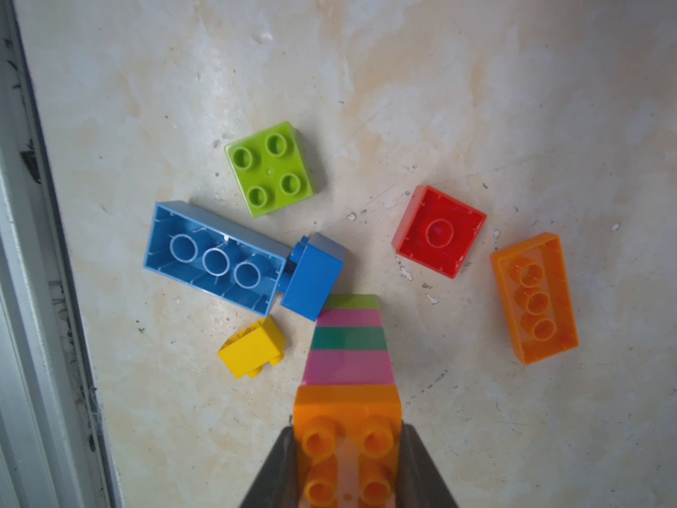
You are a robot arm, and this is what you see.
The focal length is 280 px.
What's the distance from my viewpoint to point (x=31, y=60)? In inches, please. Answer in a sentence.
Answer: Along the camera's viewing axis, point (x=31, y=60) is 5.8 inches out.
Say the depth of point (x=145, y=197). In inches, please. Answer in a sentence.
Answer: The distance from the camera to point (x=145, y=197) comes out to 6.3 inches.
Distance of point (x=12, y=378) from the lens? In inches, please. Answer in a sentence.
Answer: The image puts point (x=12, y=378) at a depth of 7.4 inches.
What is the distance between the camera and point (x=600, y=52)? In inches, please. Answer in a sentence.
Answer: The camera sees point (x=600, y=52) at a depth of 5.3 inches.
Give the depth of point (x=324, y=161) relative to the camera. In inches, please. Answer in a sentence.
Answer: The distance between the lens and point (x=324, y=161) is 6.0 inches.
